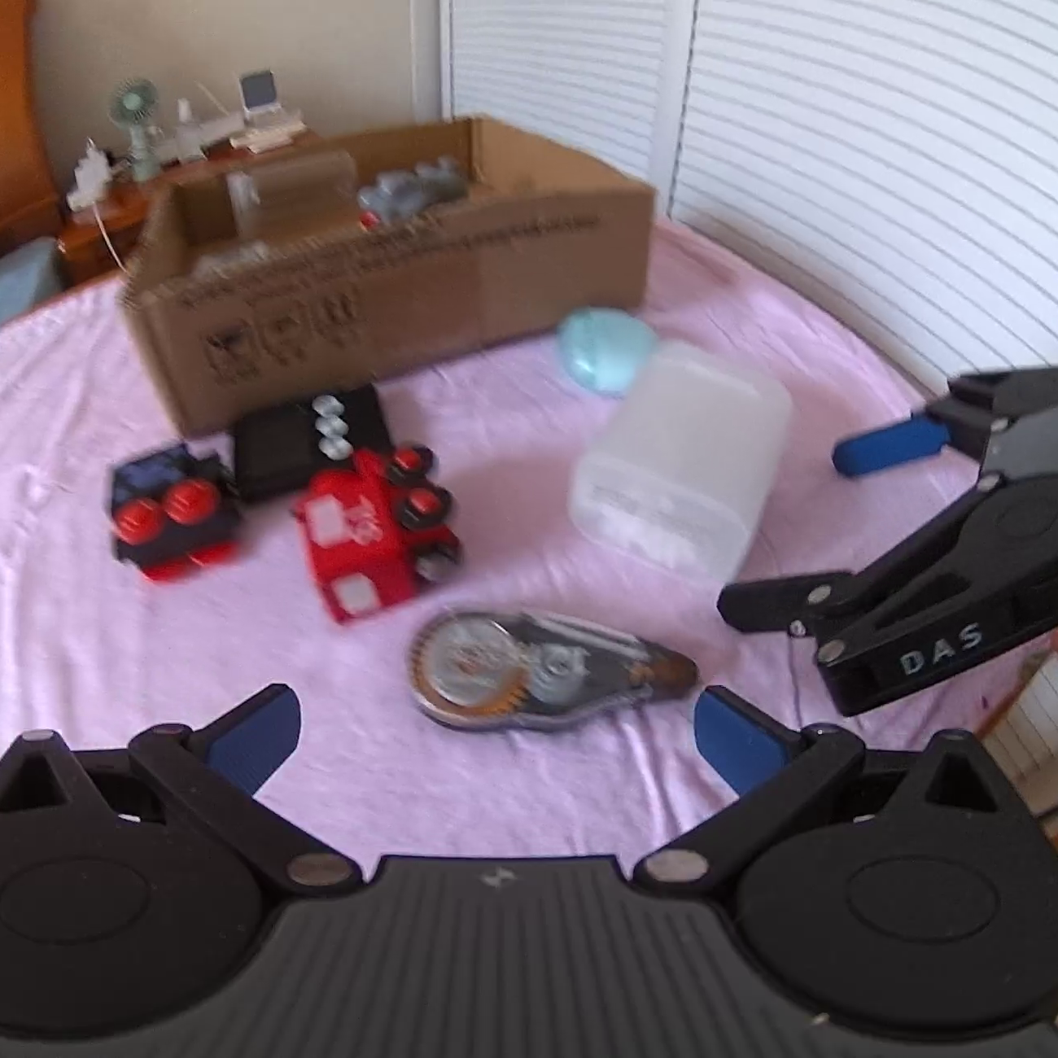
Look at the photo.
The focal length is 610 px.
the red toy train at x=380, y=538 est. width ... 1.9 inches
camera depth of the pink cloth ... 7.5 inches
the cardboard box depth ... 9.4 inches
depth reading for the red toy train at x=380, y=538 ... 7.2 inches
